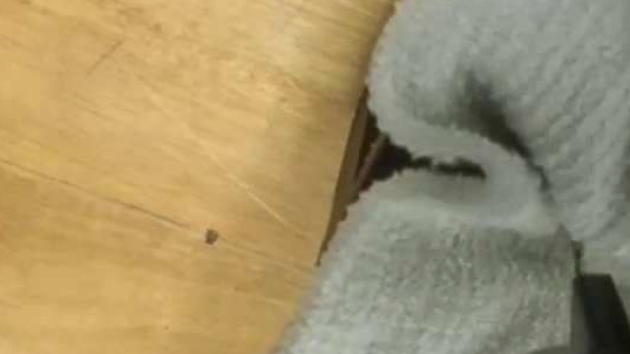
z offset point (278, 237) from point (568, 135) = 18 cm.
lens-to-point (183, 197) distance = 34 cm.
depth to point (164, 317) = 36 cm.
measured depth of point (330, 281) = 18 cm.
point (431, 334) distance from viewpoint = 18 cm.
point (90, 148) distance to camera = 34 cm.
